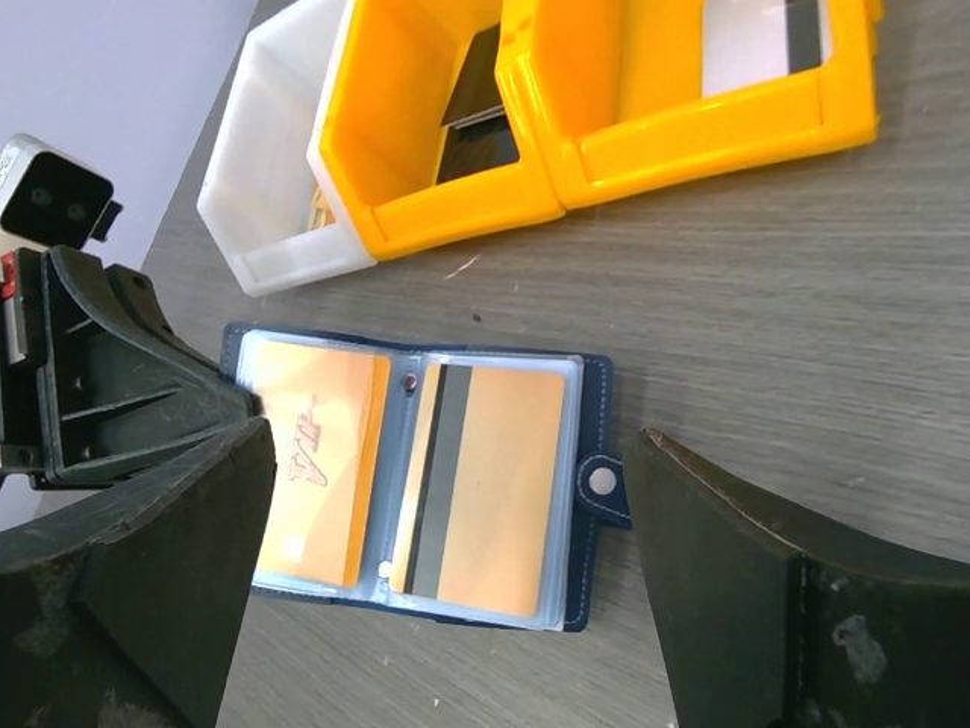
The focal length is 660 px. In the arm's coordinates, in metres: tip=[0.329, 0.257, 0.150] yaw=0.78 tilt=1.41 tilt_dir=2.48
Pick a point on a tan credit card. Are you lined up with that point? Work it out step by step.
Tan credit card: pixel (317, 385)
Going straight down, the gripper lands at: (673, 544)
Gap right in the picture ≈ -0.089 m
Gap up in the picture ≈ 0.051 m
Picture right, in the arm's axes = (cos(yaw), sin(yaw)) = (cos(0.78), sin(0.78)) = (0.711, 0.703)
Picture up, in the arm's axes = (-sin(yaw), cos(yaw)) = (-0.703, 0.711)
Move = gap right * picture right + gap up * picture up = -0.089 * (0.711, 0.703) + 0.051 * (-0.703, 0.711) = (-0.099, -0.026) m
New position = tip + move = (0.329, 0.257) + (-0.099, -0.026) = (0.230, 0.231) m
Length of the move = sqrt((-0.099)^2 + (-0.026)^2) = 0.102 m
Lined up (within 0.02 m)? 0.102 >= 0.02, so no
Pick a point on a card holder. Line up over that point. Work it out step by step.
Card holder: pixel (491, 508)
Going straight down, the gripper lands at: (673, 544)
Gap right in the picture ≈ -0.039 m
Gap up in the picture ≈ 0.006 m
Picture right, in the arm's axes = (cos(yaw), sin(yaw)) = (cos(0.78), sin(0.78)) = (0.711, 0.703)
Picture up, in the arm's axes = (-sin(yaw), cos(yaw)) = (-0.703, 0.711)
Move = gap right * picture right + gap up * picture up = -0.039 * (0.711, 0.703) + 0.006 * (-0.703, 0.711) = (-0.032, -0.023) m
New position = tip + move = (0.329, 0.257) + (-0.032, -0.023) = (0.297, 0.234) m
Length of the move = sqrt((-0.032)^2 + (-0.023)^2) = 0.039 m
Lined up already (within 0.02 m)? 0.039 >= 0.02, so no
